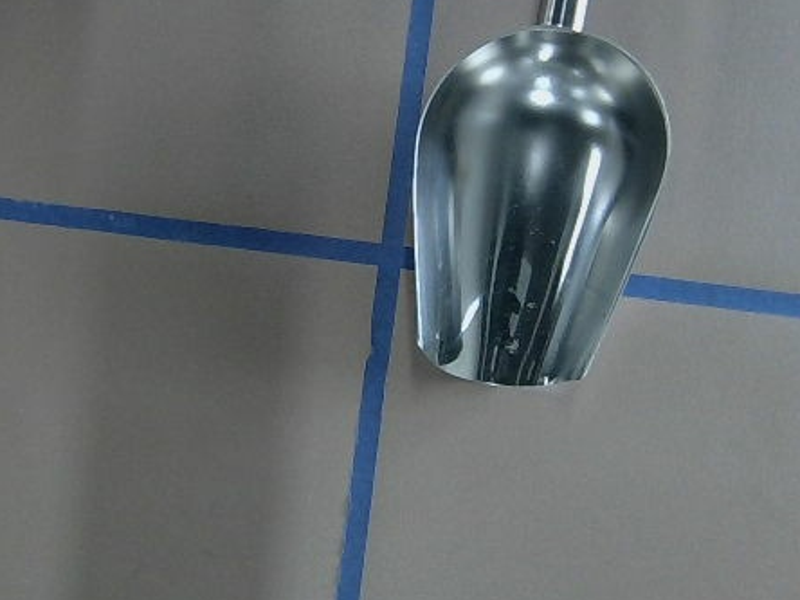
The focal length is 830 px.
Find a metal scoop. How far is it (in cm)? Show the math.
Pixel: (539, 227)
Edges: (438, 85), (664, 103)
Size in the image = sqrt((664 - 438)^2 + (103 - 85)^2) = 227 px
Real size: about 8.6 cm
Distance from the camera = focal length * real size / size in the image = 830 * 8.6 / 227 = 31.4 cm
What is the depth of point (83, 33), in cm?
38.0
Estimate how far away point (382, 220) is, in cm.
36.7
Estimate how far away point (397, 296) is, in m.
0.36
